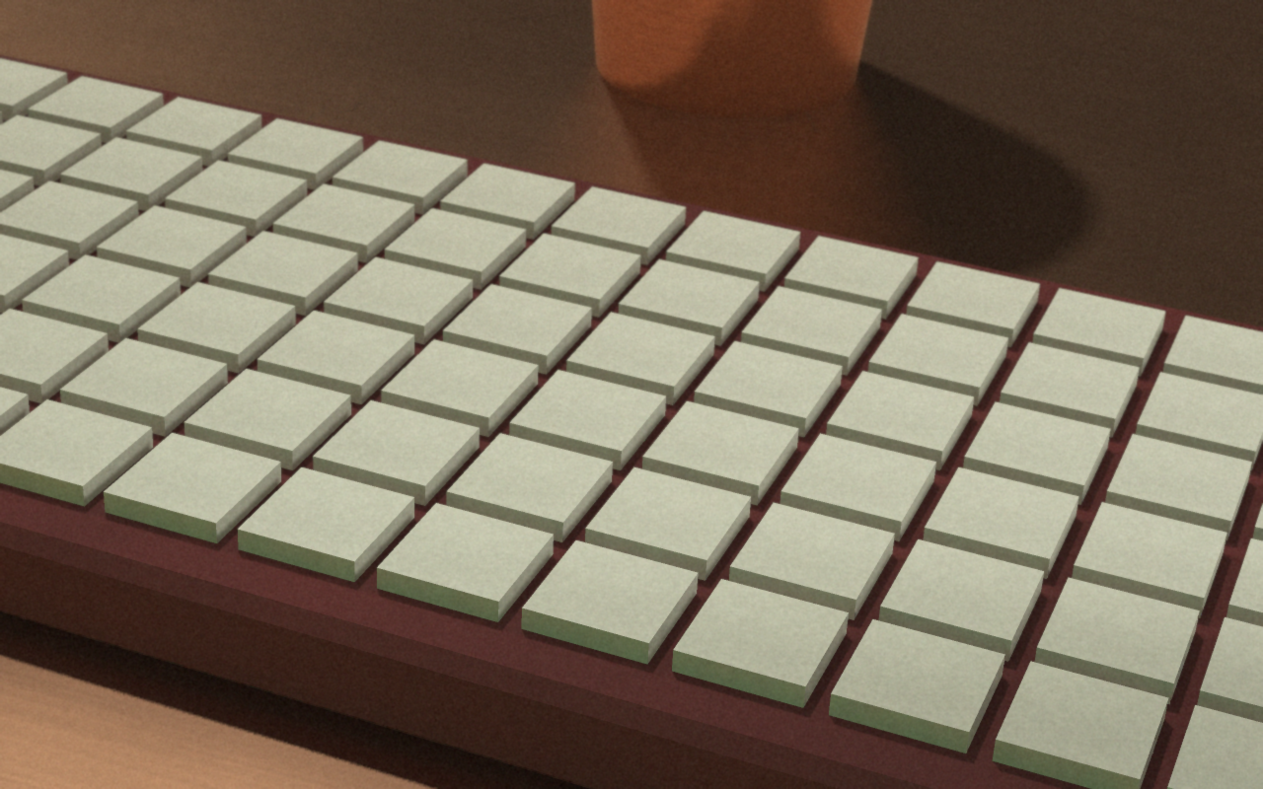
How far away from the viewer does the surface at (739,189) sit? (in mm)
424 millimetres
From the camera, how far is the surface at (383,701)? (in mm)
283 millimetres
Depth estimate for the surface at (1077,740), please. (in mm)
264 millimetres
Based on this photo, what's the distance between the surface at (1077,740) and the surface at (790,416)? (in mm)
74 millimetres
